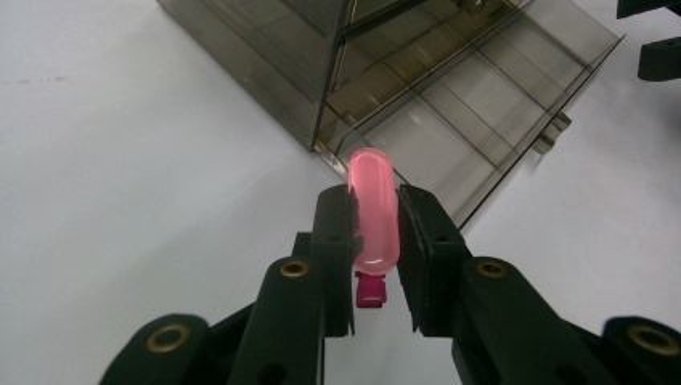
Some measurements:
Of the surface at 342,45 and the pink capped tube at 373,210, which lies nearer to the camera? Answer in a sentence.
When the surface at 342,45 and the pink capped tube at 373,210 are compared by distance to the camera, the closer is the pink capped tube at 373,210.

